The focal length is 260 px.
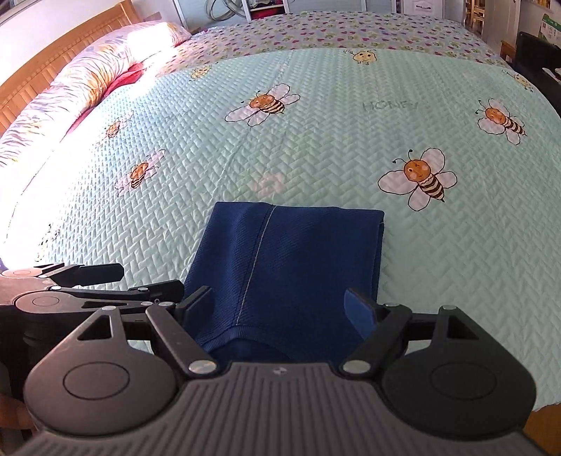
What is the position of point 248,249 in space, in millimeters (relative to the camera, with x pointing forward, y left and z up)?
(306, 40, -24)

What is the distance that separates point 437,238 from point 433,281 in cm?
6.3

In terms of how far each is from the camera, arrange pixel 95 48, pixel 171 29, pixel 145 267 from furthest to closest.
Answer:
1. pixel 171 29
2. pixel 95 48
3. pixel 145 267

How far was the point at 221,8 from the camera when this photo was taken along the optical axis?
1739 mm

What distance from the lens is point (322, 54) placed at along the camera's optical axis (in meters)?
0.69

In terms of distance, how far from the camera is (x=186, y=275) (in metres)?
0.34

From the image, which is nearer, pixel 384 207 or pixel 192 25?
pixel 384 207

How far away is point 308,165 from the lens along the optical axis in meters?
0.41

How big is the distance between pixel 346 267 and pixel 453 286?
0.462 feet

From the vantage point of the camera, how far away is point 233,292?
281mm

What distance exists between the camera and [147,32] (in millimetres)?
1013

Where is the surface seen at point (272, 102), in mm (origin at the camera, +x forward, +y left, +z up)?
(553, 22, 289)

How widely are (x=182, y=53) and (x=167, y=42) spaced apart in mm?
259

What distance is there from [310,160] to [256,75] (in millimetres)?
433

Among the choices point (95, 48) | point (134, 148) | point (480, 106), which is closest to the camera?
point (480, 106)

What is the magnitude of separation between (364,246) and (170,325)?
0.24m

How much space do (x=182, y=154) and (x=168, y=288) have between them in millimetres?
410

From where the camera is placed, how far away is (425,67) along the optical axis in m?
0.56

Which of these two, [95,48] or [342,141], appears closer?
[342,141]

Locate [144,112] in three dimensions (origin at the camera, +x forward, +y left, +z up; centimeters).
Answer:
(71.0, 45.2, 38.0)

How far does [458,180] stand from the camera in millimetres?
341

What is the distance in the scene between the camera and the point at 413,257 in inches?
11.59

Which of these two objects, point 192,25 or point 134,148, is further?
point 192,25
